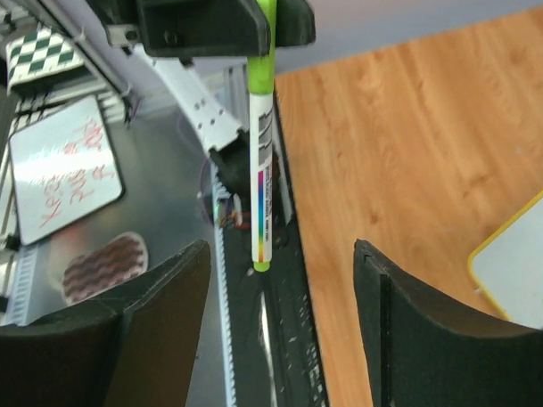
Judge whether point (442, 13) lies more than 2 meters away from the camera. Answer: No.
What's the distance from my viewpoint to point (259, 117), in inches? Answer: Approx. 6.5 inches.
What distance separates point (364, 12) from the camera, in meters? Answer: Approx. 0.702 meters.
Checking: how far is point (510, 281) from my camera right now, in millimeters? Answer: Approx. 440 millimeters.
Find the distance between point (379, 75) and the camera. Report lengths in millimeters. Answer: Approx. 695 millimeters.
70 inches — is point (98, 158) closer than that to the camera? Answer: Yes.
